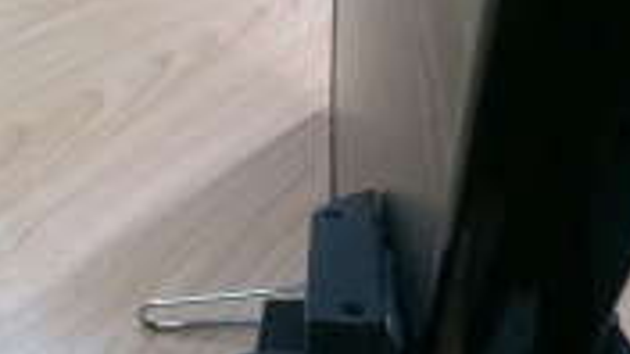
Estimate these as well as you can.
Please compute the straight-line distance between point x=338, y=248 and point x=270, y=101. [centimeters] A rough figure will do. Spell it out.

Thirty-one centimetres.

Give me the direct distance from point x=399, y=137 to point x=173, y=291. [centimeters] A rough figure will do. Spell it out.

Twenty-one centimetres.

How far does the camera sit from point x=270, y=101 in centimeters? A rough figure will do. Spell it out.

Forty centimetres.

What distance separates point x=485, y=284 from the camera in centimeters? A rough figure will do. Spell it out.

Seven centimetres.

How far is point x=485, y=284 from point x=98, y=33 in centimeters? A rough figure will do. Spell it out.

Thirty-five centimetres.

